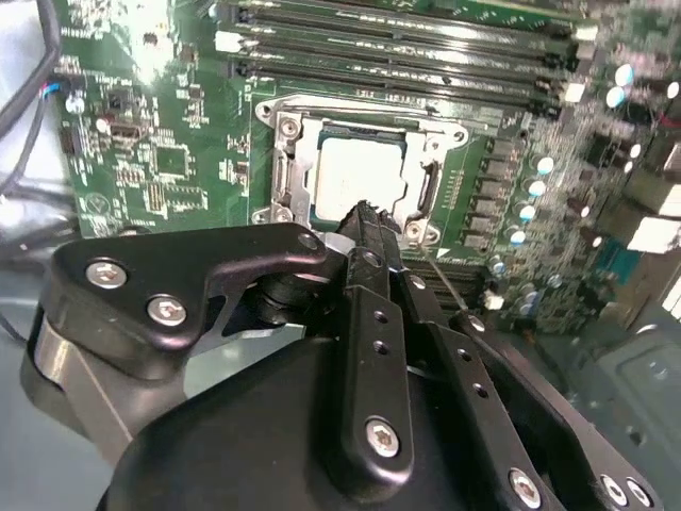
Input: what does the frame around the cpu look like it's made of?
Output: it looks like it's made of silvery metal.
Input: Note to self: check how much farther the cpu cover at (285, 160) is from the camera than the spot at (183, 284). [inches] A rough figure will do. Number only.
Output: 5
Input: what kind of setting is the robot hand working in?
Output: it's working over a circuit board full of electronic parts, with some cables off to the left.
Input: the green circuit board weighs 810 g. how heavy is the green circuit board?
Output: the green circuit board weighs 810 g.
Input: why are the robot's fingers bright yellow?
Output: they aren't yellow, they're black.
